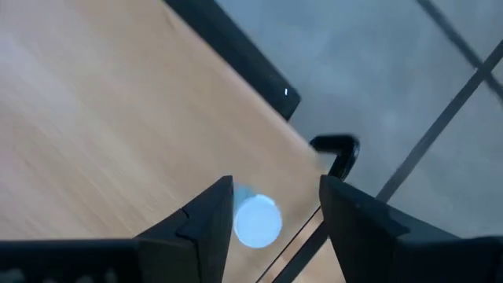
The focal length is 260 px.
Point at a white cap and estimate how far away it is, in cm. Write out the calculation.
Pixel: (257, 216)
Opposite edges: (246, 199), (268, 243)
Apparent size = sqrt((268 - 246)^2 + (243 - 199)^2) = 49 px
Real size: about 2.7 cm
Depth = focal length * real size / apparent size = 260 * 2.7 / 49 = 14.3 cm
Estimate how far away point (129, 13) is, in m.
0.182
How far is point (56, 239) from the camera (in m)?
0.178
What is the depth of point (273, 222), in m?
0.138
